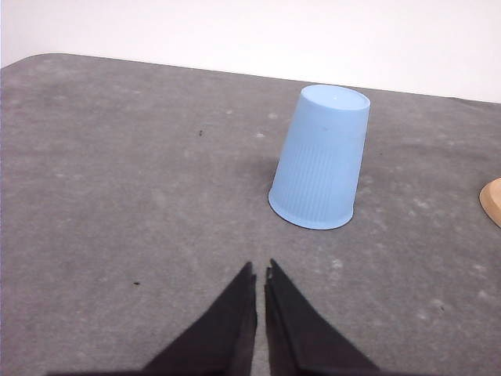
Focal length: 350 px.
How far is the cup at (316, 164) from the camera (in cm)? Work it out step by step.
Physical size ~ 12.5 cm
Opposite edges: (307, 227), (329, 85)
Size in pixels = sqrt((329 - 307)**2 + (227 - 85)**2) = 144 px
Distance = focal length * physical size / size in pixels = 350 * 12.5 / 144 = 30.4 cm
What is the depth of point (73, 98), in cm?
50.1
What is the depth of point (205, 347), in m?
0.076
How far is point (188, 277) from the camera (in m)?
0.257
